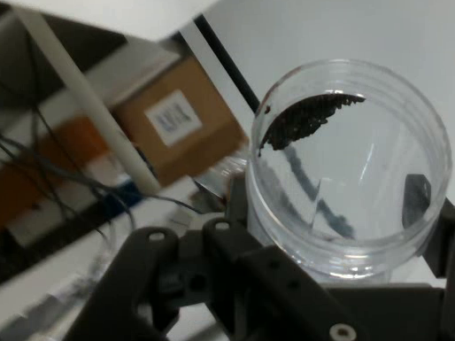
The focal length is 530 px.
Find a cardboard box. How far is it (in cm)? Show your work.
Location: (178, 119)
Edges: (151, 83), (208, 166)
Size in the image = √((208 − 151)² + (166 − 83)²) = 101 px
True size ≈ 22.4 cm
Depth = focal length × true size ÷ size in the image = 530 × 22.4 ÷ 101 = 117.5 cm
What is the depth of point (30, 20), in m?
1.057
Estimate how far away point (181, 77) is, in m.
1.171
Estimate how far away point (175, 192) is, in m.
0.975
